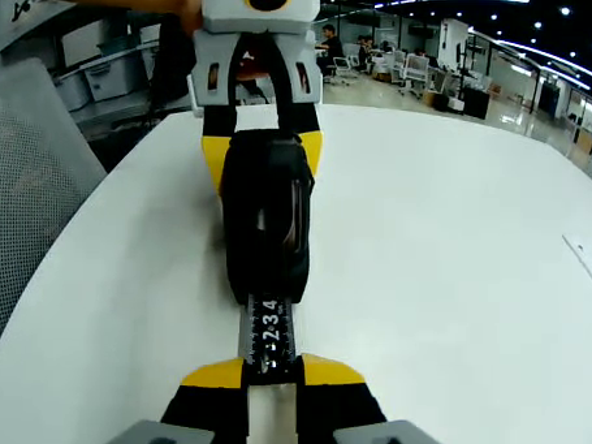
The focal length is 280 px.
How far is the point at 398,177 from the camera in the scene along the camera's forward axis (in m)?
0.30

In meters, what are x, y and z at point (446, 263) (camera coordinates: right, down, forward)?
(0.121, 0.032, 0.194)

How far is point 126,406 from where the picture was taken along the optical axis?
10.0cm

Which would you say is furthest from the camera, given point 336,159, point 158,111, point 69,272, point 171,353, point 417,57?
point 417,57

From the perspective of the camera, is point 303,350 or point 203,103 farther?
point 203,103

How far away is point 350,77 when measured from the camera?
4.97m

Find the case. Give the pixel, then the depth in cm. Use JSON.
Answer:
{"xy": [264, 219], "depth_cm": 13.5}

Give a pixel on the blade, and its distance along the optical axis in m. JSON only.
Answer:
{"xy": [267, 333], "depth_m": 0.124}

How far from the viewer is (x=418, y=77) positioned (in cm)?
408.8

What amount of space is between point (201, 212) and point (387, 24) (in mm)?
6440

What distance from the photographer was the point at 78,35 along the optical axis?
4.457 feet

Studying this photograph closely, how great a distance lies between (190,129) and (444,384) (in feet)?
1.52

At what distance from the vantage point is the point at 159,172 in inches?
11.60

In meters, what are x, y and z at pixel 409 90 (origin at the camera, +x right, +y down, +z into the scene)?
(2.092, -2.384, 4.310)

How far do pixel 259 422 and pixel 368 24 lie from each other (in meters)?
6.46

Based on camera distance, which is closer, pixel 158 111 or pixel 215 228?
pixel 215 228

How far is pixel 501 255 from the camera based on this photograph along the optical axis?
20.1 cm

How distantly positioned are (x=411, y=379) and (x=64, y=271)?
0.865 feet

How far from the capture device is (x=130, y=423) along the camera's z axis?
0.09m
